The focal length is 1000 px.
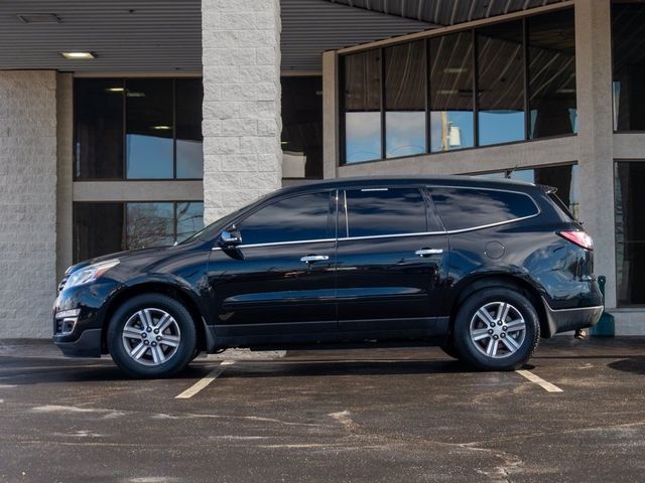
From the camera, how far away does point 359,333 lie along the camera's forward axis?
8.95 meters

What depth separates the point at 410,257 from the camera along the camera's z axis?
8922mm

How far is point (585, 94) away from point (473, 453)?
11294 millimetres

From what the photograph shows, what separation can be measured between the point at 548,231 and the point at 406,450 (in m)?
4.21

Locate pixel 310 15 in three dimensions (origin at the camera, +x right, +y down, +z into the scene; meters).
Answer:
(-0.19, -3.65, 16.16)

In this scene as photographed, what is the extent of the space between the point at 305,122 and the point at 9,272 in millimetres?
6558

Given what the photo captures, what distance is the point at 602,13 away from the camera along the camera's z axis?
15508mm

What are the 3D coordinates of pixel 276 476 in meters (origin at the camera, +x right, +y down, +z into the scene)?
(-0.22, 1.13, 4.82)

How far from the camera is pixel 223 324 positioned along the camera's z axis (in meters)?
8.90

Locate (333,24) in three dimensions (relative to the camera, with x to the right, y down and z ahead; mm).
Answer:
(179, -3664, 16875)

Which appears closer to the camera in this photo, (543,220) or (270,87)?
(543,220)

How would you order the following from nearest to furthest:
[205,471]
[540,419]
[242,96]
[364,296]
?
[205,471] < [540,419] < [364,296] < [242,96]

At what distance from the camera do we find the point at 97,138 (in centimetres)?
2059

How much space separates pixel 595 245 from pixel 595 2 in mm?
3768

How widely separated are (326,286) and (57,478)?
4.36 meters

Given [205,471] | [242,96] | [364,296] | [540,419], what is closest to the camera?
[205,471]

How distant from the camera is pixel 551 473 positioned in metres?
4.80

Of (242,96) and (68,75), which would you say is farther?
(68,75)

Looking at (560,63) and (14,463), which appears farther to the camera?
(560,63)

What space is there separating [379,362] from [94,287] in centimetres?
299

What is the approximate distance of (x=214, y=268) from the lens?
29.2 ft

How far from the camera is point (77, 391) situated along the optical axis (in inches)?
319

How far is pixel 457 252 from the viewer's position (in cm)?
897
